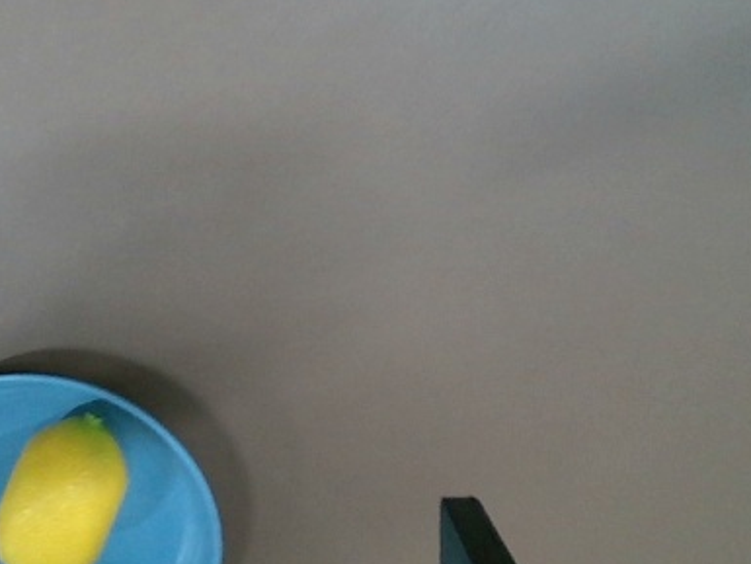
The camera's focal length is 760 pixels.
Suppose a robot drags the lemon at 63,496 a little to the left. Relative to the image, is that away from the centre or toward the centre? Answer: Away from the centre.
If you cut the picture in two and binned the half without the lemon at 63,496, which half, left or right, did you bin? Answer: Right.
